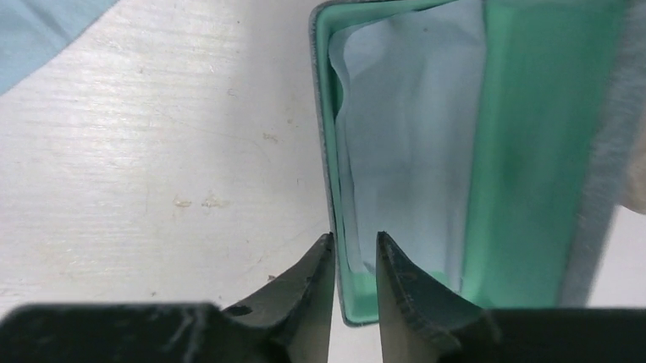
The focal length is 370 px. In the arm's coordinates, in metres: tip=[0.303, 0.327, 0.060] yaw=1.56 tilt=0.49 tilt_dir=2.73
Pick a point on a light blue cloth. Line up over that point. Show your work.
Light blue cloth: at (44, 18)
Where the gripper would land: (336, 198)
Error right in the picture ~ -0.104 m
Error up in the picture ~ 0.081 m
Picture right, in the arm's axes = (cos(yaw), sin(yaw)) = (cos(1.56), sin(1.56)) = (0.011, 1.000)
Picture up, in the arm's axes = (-sin(yaw), cos(yaw)) = (-1.000, 0.011)
Move = error right * picture right + error up * picture up = -0.104 * (0.011, 1.000) + 0.081 * (-1.000, 0.011) = (-0.082, -0.103) m
New position = tip + move = (0.303, 0.327) + (-0.082, -0.103) = (0.221, 0.224) m
Length of the move = sqrt((-0.082)**2 + (-0.103)**2) = 0.132 m
Already lined up (within 0.02 m)? 0.132 >= 0.02, so no
